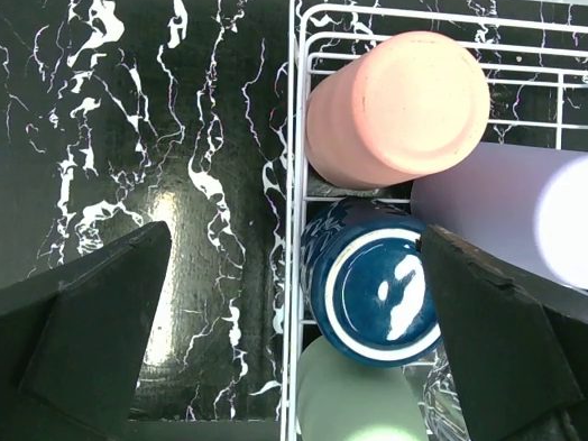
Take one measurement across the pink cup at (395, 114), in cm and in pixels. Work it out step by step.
Actual size ≈ 5.6 cm
Opposite edges: (376, 47), (413, 177)
Size in the image = √((413 − 376)² + (177 − 47)²) = 135 px
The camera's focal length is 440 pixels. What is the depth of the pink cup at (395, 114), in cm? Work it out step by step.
Depth = focal length × actual size / size in the image = 440 × 5.6 / 135 = 18.3 cm
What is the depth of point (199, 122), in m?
0.323
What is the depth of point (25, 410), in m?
0.072
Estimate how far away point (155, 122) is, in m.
0.320
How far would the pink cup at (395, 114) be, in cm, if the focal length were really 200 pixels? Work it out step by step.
Depth = focal length × actual size / size in the image = 200 × 5.6 / 135 = 8.3 cm
